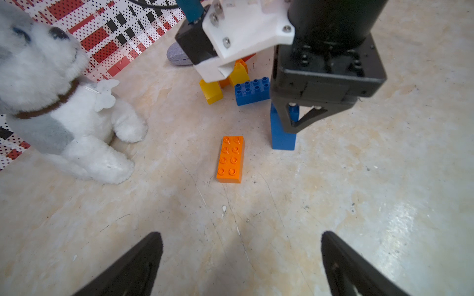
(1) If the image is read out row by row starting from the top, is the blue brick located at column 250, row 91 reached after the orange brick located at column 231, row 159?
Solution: No
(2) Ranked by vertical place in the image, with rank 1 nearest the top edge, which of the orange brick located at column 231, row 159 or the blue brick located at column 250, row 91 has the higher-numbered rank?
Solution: The orange brick
